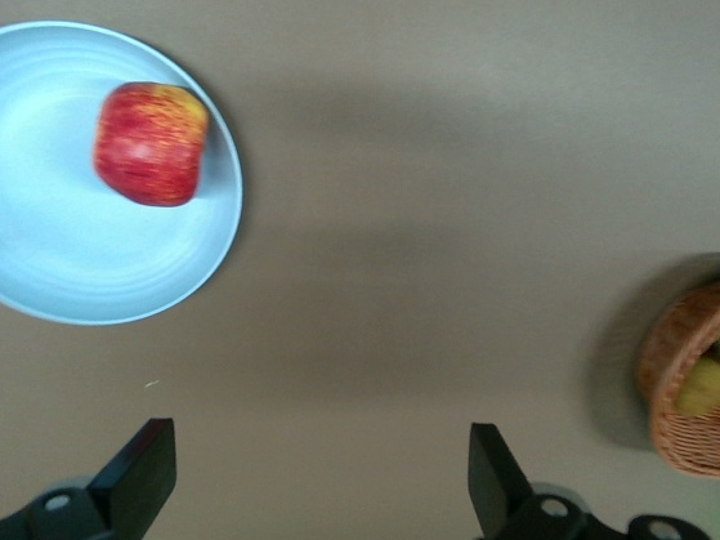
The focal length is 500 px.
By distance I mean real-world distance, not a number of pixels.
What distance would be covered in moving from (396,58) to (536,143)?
14.1 cm

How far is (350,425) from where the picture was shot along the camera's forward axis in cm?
48.0

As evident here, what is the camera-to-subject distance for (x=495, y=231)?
1.441 feet

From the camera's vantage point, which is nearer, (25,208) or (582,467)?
(25,208)

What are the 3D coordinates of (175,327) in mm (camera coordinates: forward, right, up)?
(400, -148, -47)

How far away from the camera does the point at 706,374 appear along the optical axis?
1.617ft

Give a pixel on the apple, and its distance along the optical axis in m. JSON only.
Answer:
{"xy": [151, 142], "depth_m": 0.275}

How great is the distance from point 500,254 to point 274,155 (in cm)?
21.7

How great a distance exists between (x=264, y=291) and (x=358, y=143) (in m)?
0.14

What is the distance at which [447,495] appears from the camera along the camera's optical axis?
0.55m

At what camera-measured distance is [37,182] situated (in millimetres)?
332

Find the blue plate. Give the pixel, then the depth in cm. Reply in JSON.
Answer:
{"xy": [14, 244], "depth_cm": 34.0}

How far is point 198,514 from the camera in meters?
0.48

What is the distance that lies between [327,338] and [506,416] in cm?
22.3

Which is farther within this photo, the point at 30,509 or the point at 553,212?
the point at 553,212

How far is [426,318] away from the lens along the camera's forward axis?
0.46m

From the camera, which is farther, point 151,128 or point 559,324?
point 559,324

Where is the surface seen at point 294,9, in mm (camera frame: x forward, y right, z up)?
(335, -45, 178)

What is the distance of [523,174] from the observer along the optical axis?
425mm
